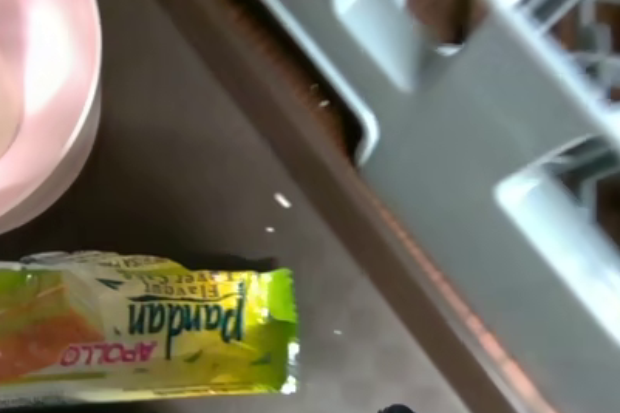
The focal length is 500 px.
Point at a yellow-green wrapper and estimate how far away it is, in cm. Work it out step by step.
Pixel: (87, 325)
Opposite edges: (80, 252), (90, 401)
Size in the image = √((90 − 80)² + (401 − 252)²) = 149 px
Actual size ≈ 5.2 cm
Distance = focal length × actual size ÷ size in the image = 500 × 5.2 ÷ 149 = 17.4 cm
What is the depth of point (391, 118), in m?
0.154
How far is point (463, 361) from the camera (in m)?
0.186
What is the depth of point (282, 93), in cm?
19.3
